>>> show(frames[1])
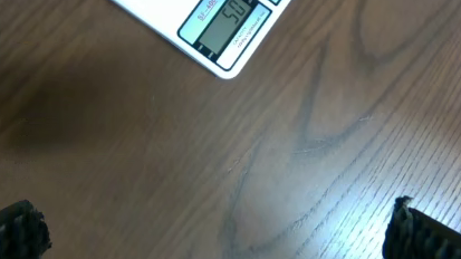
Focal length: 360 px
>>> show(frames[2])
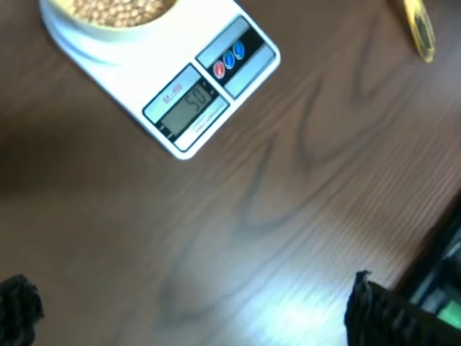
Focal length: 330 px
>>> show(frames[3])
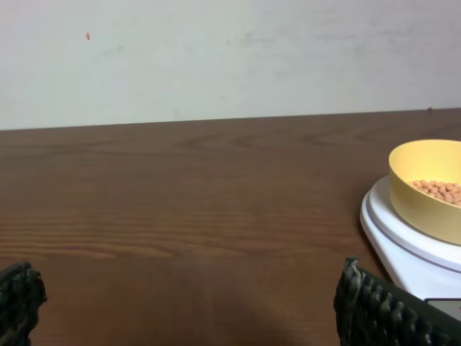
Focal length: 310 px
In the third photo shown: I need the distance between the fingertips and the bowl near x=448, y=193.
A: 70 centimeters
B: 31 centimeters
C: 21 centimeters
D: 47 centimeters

B: 31 centimeters

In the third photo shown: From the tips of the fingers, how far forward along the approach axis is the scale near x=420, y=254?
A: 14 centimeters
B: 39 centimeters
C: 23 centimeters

A: 14 centimeters

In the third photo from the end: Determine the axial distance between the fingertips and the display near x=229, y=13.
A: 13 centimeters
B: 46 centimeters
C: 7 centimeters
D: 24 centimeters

D: 24 centimeters

